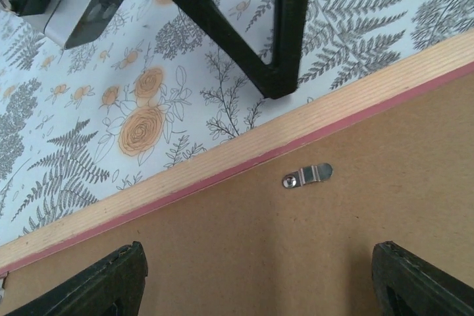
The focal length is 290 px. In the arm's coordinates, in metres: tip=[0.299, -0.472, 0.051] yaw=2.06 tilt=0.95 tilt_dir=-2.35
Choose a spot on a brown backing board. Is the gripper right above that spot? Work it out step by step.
Brown backing board: pixel (257, 247)
Spot straight below the gripper: (284, 267)
Offset right in the image ≈ -0.012 m
Offset up in the image ≈ 0.009 m
Image right, in the arm's axes = (cos(yaw), sin(yaw)) = (cos(2.06), sin(2.06)) = (-0.470, 0.883)
Image up, in the arm's axes = (-sin(yaw), cos(yaw)) = (-0.883, -0.470)
Move = offset right × image right + offset up × image up = -0.012 × (-0.470, 0.883) + 0.009 × (-0.883, -0.470) = (-0.002, -0.015) m
Target = tip + move = (0.299, -0.472) + (-0.002, -0.015) = (0.297, -0.487) m
Length of the move = √((-0.002)² + (-0.015)²) = 0.015 m
Lined up (within 0.02 m)? 0.015 < 0.02, so yes
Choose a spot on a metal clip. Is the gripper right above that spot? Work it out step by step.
Metal clip: pixel (313, 174)
Spot straight below the gripper: (284, 267)
Offset right in the image ≈ 0.017 m
Offset up in the image ≈ 0.038 m
Image right, in the arm's axes = (cos(yaw), sin(yaw)) = (cos(2.06), sin(2.06)) = (-0.470, 0.883)
Image up, in the arm's axes = (-sin(yaw), cos(yaw)) = (-0.883, -0.470)
Move = offset right × image right + offset up × image up = 0.017 × (-0.470, 0.883) + 0.038 × (-0.883, -0.470) = (-0.042, -0.003) m
Target = tip + move = (0.299, -0.472) + (-0.042, -0.003) = (0.257, -0.475) m
Length of the move = √((-0.042)² + (-0.003)²) = 0.042 m
Lined up (within 0.02 m)? 0.042 ≥ 0.02, so no
